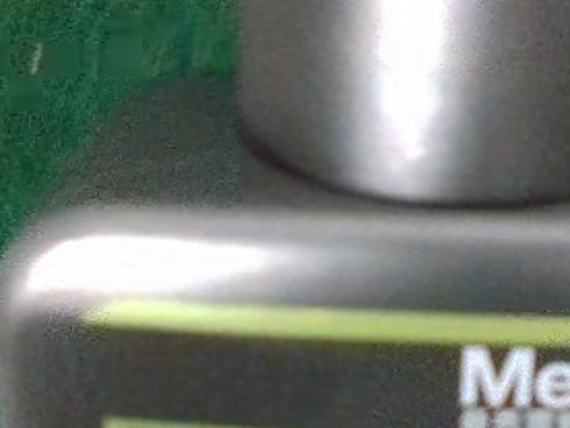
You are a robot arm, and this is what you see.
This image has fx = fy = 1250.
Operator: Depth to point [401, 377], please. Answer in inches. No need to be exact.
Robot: 3 in
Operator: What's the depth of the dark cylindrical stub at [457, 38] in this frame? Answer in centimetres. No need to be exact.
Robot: 8 cm
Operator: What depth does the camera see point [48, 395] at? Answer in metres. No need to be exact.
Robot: 0.08 m
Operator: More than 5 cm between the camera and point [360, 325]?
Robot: Yes
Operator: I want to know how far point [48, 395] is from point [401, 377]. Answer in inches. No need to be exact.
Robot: 1 in
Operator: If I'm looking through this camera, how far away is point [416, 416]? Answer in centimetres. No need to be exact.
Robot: 8 cm
